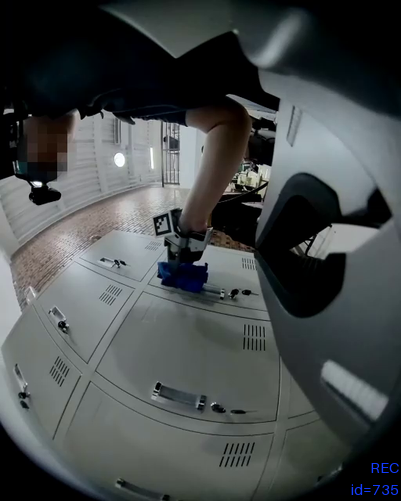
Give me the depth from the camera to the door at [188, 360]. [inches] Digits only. 8.2
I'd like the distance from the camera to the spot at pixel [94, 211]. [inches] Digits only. 95.4
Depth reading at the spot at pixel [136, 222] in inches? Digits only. 70.7
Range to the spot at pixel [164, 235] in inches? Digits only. 11.9
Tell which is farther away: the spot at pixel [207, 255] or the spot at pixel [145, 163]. spot at pixel [145, 163]
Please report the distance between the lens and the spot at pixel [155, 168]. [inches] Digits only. 186.6
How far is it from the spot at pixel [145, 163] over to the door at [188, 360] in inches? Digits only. 246.1
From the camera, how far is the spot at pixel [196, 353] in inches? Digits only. 8.6
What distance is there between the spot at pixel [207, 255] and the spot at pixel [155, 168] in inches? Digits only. 241.3
